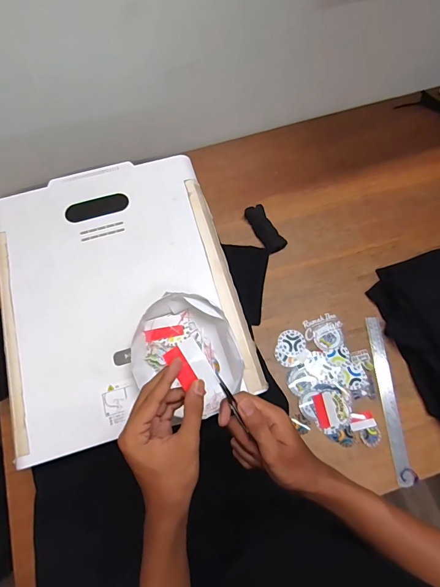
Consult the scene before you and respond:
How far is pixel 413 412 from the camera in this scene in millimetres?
719

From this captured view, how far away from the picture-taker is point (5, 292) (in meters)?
0.644

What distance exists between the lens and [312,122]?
40.31 inches

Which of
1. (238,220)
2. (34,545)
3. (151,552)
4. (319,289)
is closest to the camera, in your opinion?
(151,552)

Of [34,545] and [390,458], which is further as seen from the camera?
[390,458]

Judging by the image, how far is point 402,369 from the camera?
0.751m

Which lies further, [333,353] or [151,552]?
[333,353]

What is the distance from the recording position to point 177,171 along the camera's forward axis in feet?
2.372

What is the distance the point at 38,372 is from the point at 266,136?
86.4 cm

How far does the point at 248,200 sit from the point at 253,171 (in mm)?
102

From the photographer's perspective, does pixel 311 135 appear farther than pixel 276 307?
Yes

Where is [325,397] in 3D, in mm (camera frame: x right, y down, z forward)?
(212, 210, 727)

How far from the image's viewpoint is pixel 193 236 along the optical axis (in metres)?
0.678

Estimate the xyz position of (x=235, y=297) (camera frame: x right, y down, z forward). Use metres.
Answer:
(0.027, 0.007, 0.649)

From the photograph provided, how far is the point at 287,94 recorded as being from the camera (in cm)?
97.1

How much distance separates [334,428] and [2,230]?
29.47 inches

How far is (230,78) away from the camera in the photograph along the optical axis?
1.002 m

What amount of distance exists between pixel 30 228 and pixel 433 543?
30.11 inches

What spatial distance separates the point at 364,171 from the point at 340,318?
40.7 centimetres

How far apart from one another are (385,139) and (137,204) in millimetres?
688

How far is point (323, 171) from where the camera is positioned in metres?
0.944

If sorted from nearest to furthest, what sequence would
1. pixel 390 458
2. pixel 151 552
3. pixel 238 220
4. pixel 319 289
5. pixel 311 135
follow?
pixel 151 552 < pixel 390 458 < pixel 319 289 < pixel 238 220 < pixel 311 135

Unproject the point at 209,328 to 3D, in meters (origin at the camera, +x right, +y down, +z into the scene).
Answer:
(-0.017, 0.058, 0.607)
